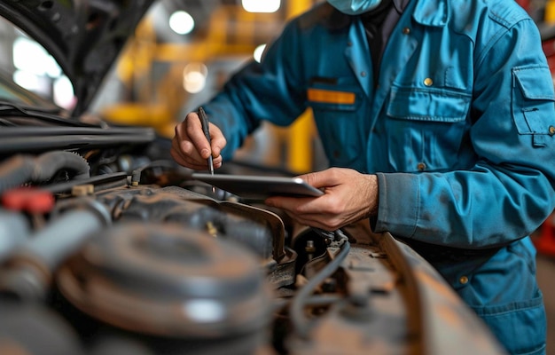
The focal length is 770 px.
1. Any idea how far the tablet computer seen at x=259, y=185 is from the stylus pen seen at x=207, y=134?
0.31 metres
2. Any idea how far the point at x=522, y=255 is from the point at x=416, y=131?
0.31 metres
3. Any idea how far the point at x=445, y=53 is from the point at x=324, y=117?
0.30 metres
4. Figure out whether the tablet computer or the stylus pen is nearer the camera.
the tablet computer
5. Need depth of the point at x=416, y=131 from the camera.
1.45 metres
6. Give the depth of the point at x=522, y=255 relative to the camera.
1.45 metres
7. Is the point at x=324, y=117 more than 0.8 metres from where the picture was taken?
yes
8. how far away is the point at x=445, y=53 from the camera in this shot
1.43 metres
